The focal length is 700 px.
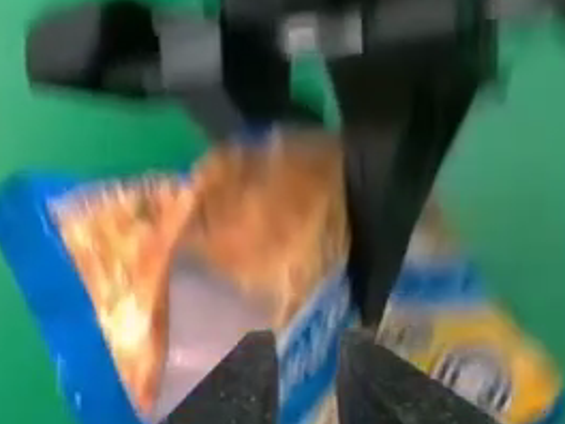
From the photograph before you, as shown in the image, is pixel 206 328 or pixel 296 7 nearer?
pixel 206 328

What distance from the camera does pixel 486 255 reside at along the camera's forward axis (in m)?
0.245

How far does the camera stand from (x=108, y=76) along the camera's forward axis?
20.3cm

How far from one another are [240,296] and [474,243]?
0.131 m

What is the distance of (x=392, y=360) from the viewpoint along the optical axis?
0.093 meters

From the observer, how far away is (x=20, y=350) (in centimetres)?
24.0

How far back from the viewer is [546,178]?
260 mm

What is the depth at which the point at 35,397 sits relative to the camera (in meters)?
0.230

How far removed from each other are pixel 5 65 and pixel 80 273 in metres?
0.219

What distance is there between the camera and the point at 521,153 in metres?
0.267

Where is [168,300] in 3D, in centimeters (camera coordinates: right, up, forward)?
(-2.3, -1.7, 13.4)

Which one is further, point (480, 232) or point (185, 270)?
point (480, 232)

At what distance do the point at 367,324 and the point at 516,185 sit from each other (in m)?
0.115

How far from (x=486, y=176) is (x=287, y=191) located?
0.418ft

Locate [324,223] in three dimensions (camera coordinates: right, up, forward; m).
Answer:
(0.009, -0.003, 0.161)

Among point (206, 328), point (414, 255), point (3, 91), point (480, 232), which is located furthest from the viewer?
point (3, 91)

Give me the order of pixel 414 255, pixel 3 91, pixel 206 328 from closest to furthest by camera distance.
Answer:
pixel 206 328 → pixel 414 255 → pixel 3 91

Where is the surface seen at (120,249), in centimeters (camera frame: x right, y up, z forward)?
(-3.2, -0.8, 13.7)

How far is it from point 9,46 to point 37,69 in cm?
13.5

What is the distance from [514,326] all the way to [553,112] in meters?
0.094

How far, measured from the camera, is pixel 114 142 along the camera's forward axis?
0.947 ft

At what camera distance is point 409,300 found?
0.186m

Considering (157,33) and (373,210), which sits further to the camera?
(157,33)
